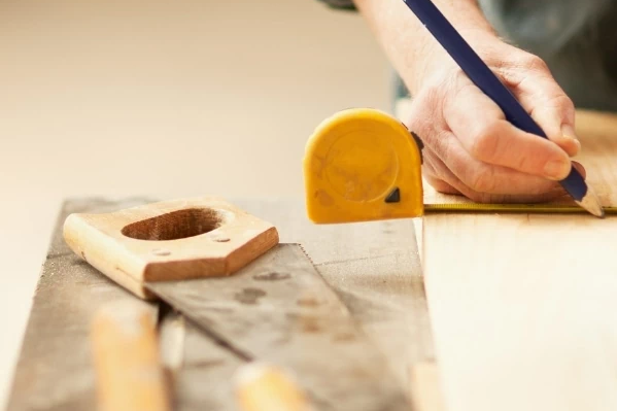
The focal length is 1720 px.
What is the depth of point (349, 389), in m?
0.724
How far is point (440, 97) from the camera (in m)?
0.904
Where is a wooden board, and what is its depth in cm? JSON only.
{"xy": [614, 169], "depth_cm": 97.1}
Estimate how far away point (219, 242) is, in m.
0.837
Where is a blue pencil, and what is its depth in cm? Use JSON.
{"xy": [464, 56], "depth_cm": 87.4}
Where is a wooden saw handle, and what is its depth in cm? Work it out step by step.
Pixel: (168, 241)
Edge pixels: (69, 245), (277, 237)
Apparent span = sqrt((277 - 69)^2 + (245 - 237)^2) = 208 px
Physical span ≈ 10.2 cm
Depth = focal length * physical span / apparent span = 1720 * 10.2 / 208 = 84.3 cm
